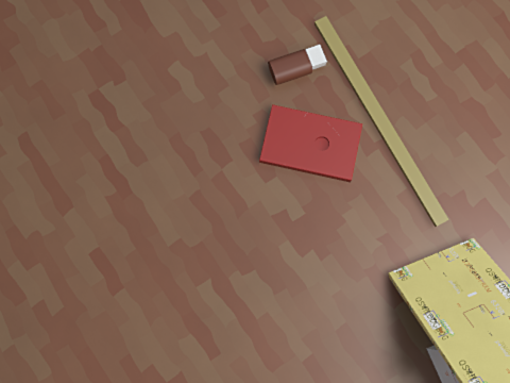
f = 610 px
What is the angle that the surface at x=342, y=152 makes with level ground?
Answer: 0 degrees
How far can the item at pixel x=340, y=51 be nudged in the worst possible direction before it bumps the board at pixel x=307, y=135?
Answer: 1.1 cm
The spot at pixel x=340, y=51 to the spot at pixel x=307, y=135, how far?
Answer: 8.7 cm
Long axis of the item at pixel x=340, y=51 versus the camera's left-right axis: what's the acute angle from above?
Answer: 62 degrees
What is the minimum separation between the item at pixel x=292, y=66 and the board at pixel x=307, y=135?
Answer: 1.9 cm
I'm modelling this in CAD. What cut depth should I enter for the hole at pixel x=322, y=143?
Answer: 0.4 cm
